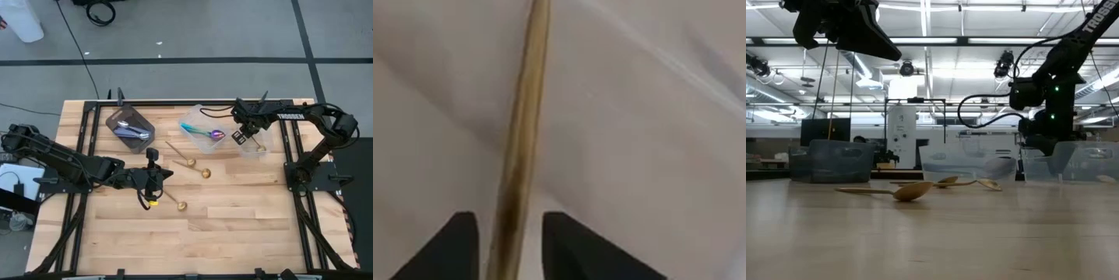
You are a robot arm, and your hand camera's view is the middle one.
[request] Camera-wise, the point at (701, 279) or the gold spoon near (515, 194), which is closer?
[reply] the gold spoon near (515, 194)
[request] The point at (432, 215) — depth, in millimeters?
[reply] 123 mm
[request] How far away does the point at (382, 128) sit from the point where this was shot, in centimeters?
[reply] 11.6 cm
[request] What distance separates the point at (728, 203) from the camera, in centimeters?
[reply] 15.0 cm
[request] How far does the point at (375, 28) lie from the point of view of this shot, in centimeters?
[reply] 11.3 cm
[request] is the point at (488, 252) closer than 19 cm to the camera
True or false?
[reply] true
